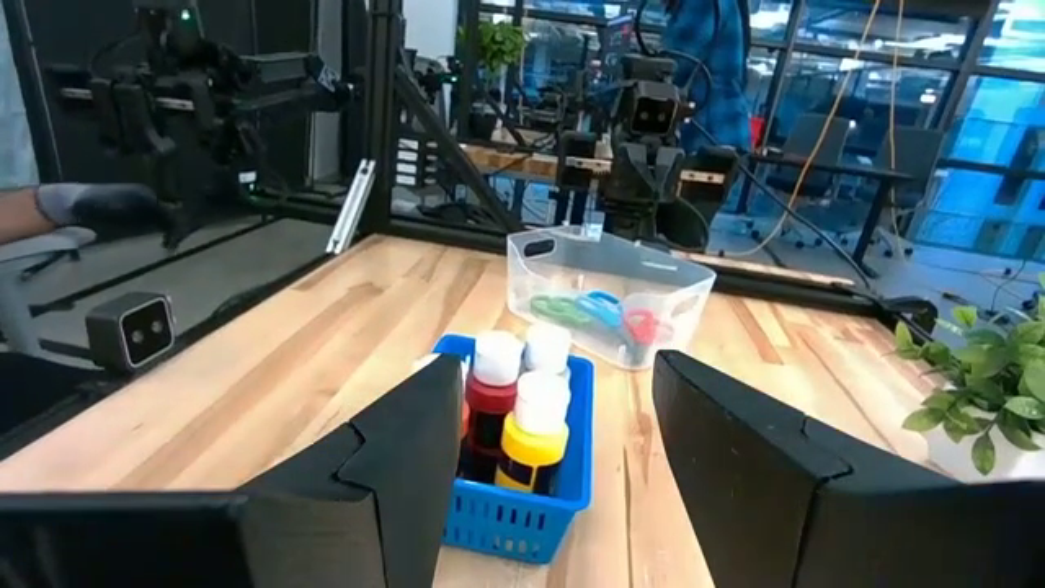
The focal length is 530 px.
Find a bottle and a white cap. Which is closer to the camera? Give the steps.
Bottle: at (534, 435), depth ≈ 26.5 cm
White cap: at (498, 348), depth ≈ 29.9 cm
Compare the depths: 26.5 < 29.9
Answer: bottle
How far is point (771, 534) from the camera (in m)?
0.07
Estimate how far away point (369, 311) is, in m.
0.55
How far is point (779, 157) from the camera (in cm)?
409.5
